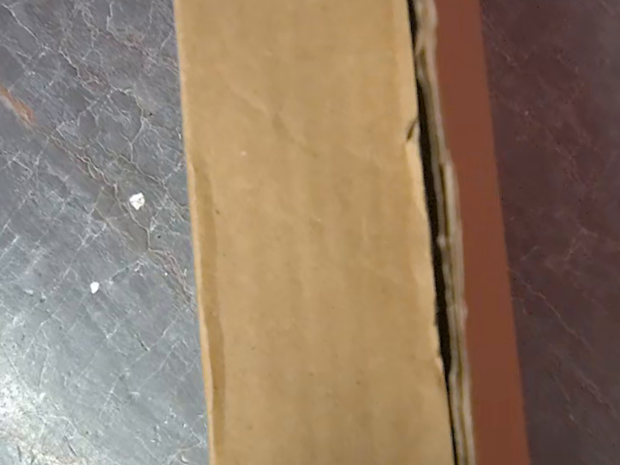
Prompt: depth of the spot at pixel x=599, y=81
Answer in a sentence.
Response: The image puts the spot at pixel x=599, y=81 at a depth of 30.1 cm.

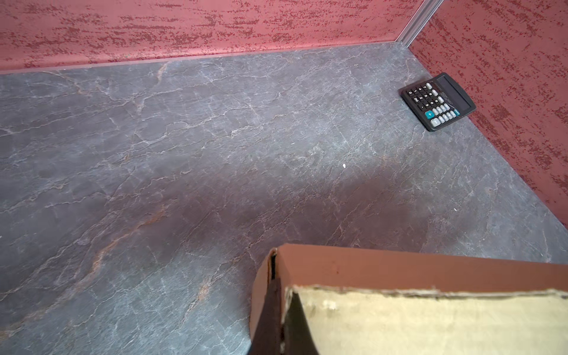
Prompt: depth of the spot at pixel x=103, y=277
Answer in a sentence.
Response: The image puts the spot at pixel x=103, y=277 at a depth of 20.7 cm.

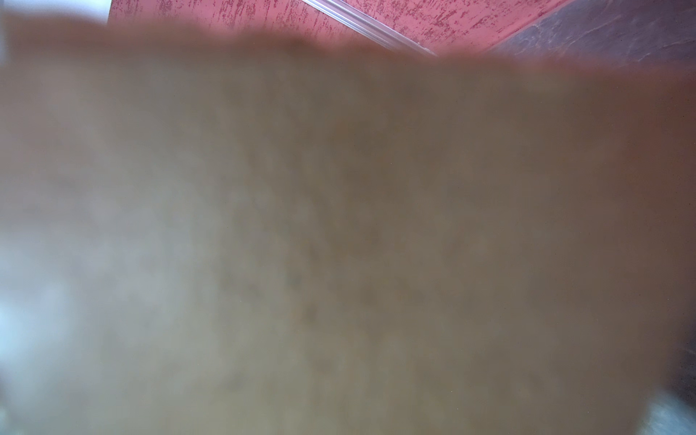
Prompt: depth of the spot at pixel x=412, y=349
Answer in a sentence.
Response: The image puts the spot at pixel x=412, y=349 at a depth of 4.6 cm.

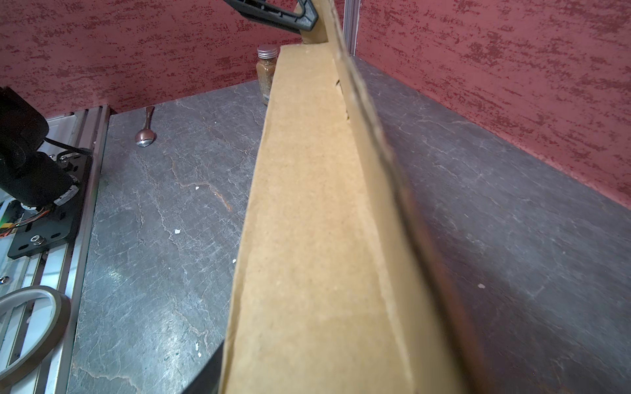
Prompt: depth of the spot at pixel x=151, y=291
Answer in a sentence.
Response: The image puts the spot at pixel x=151, y=291 at a depth of 26.7 cm.

